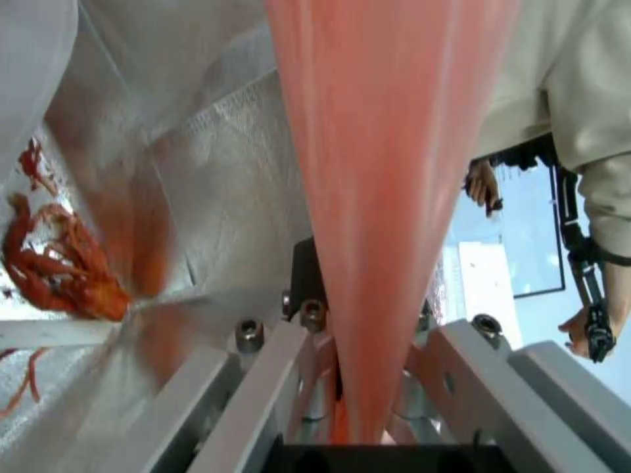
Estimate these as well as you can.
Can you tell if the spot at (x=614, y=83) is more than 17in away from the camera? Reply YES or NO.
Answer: YES.
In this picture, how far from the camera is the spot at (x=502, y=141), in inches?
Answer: ~27.1in.
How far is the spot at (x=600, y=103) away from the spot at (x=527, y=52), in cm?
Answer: ~14.4cm.
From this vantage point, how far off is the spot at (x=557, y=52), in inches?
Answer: ~24.0in.
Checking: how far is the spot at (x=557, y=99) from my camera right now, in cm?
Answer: ~62.0cm.
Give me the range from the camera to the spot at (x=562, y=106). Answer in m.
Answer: ~0.615m.
